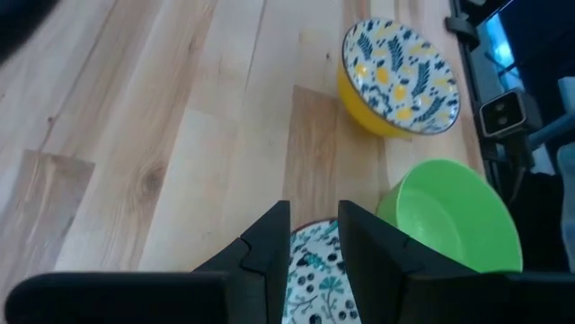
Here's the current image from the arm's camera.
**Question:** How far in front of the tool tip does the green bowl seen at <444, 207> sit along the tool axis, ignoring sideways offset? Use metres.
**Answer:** 0.149 metres ahead.

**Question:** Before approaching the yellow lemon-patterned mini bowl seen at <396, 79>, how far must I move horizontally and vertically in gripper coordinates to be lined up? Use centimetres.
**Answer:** You'd move 10.0 centimetres right and 3.6 centimetres up.

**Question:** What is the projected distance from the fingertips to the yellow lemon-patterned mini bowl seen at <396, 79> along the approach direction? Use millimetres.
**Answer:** That'd be 218 millimetres.

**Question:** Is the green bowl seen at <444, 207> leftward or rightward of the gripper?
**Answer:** The answer is right.

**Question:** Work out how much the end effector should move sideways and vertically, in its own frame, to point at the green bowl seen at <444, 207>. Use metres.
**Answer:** You'd move 0.137 metres right and 0.077 metres down.

